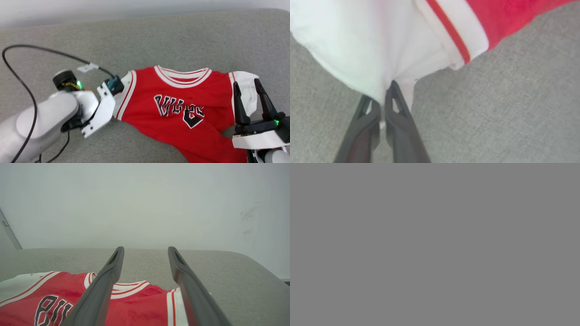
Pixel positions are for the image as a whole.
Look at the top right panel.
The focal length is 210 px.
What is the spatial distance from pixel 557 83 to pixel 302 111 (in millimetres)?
187

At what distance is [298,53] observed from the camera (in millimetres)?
130

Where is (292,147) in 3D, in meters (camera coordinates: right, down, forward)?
(-0.115, 0.055, 0.150)

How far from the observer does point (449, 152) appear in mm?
165

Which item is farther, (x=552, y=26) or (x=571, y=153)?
(x=571, y=153)

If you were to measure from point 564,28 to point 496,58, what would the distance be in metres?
0.05

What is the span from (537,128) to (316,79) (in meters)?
0.17

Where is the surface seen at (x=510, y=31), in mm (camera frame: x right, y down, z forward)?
(46, -31, 136)

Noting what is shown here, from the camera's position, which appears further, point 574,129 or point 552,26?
point 574,129

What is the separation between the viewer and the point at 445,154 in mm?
165

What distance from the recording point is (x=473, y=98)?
0.15 meters

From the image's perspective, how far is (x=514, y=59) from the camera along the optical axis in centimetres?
14.9

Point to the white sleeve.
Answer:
(351, 19)

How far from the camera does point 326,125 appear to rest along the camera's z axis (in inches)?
5.76

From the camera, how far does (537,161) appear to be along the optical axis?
0.18 m

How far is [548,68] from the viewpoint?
15.5 centimetres
